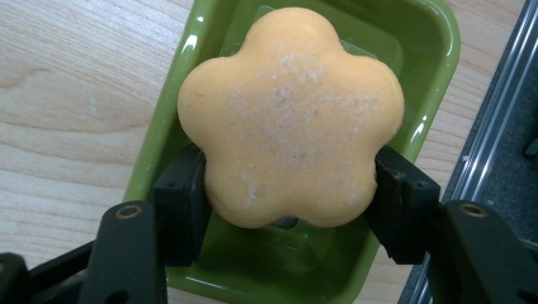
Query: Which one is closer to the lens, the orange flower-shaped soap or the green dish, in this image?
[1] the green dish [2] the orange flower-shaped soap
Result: [2]
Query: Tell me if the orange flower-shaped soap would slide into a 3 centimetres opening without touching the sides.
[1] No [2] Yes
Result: [1]
